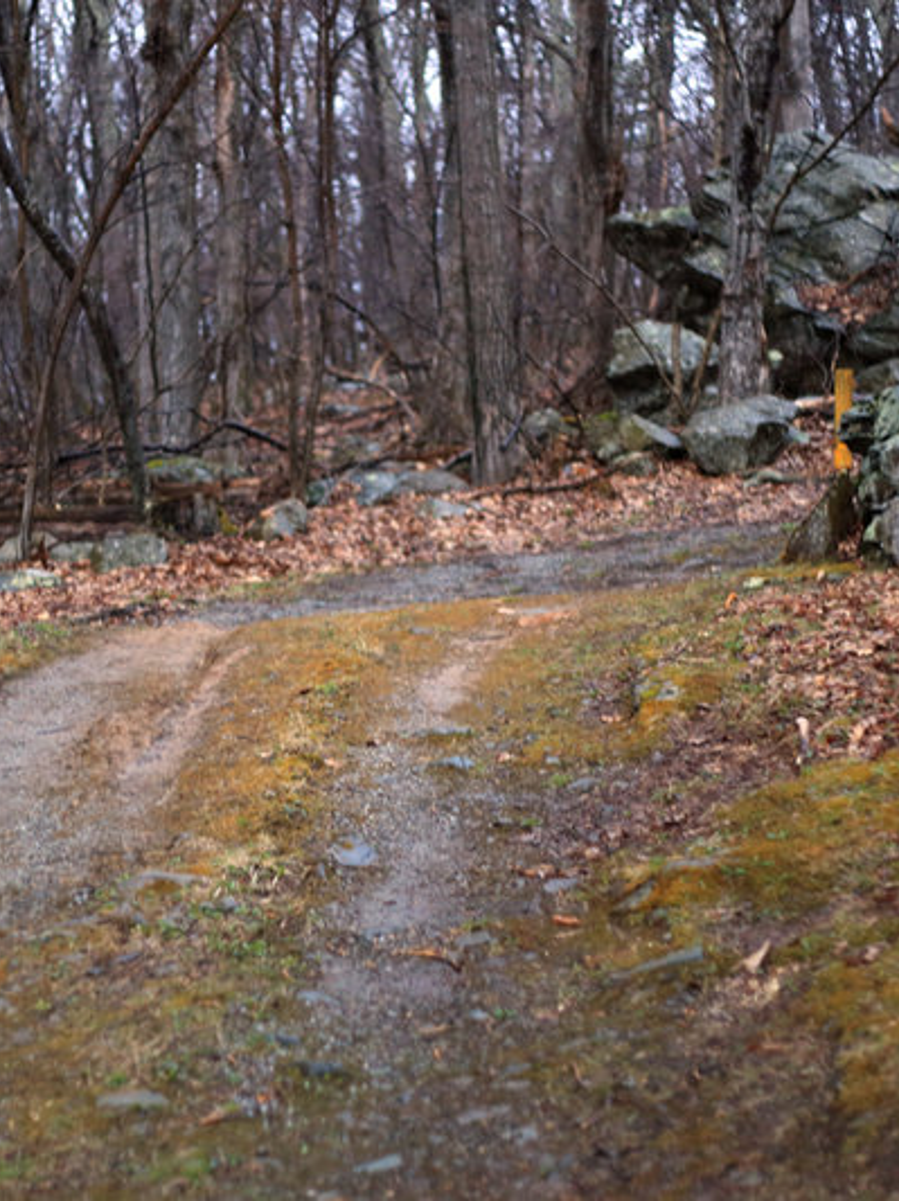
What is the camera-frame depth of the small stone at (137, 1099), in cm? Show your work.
Edge pixels: (96, 1102), (168, 1099)
True size parallel to the image plane ≈ 23.3 cm
Apparent size = sqrt((168 - 96)^2 + (1102 - 1099)^2) = 72 px
Focal length ≈ 1400 px
Depth = focal length * true size / apparent size = 1400 * 23.3 / 72 = 453.1 cm
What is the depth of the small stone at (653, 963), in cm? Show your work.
Edge pixels: (609, 977), (705, 952)
True size parallel to the image plane ≈ 37.0 cm
Apparent size = sqrt((705 - 609)^2 + (977 - 952)^2) = 99 px
Depth = focal length * true size / apparent size = 1400 * 37.0 / 99 = 523.2 cm
